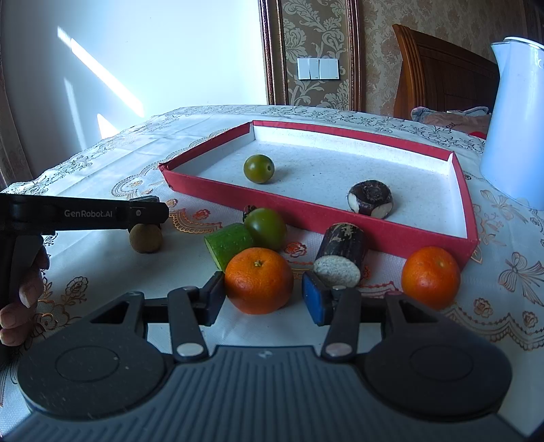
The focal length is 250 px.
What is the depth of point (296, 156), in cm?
34.4
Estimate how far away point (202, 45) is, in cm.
79.1
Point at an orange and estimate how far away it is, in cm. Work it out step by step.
Location: (259, 278)
Edge pixels: (259, 247), (259, 313)
Size in the image = 313 − 247 = 66 px
Physical size ≈ 3.6 cm
Depth = focal length × physical size ÷ size in the image = 250 × 3.6 ÷ 66 = 13.6 cm
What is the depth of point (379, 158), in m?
0.314
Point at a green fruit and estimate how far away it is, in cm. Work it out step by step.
Location: (257, 166)
Edge pixels: (248, 158), (269, 179)
Size in the image = √((269 − 248)² + (179 − 158)²) = 30 px
Physical size ≈ 3.3 cm
Depth = focal length × physical size ÷ size in the image = 250 × 3.3 ÷ 30 = 27.5 cm
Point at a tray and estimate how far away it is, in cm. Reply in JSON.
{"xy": [318, 162], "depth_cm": 32.3}
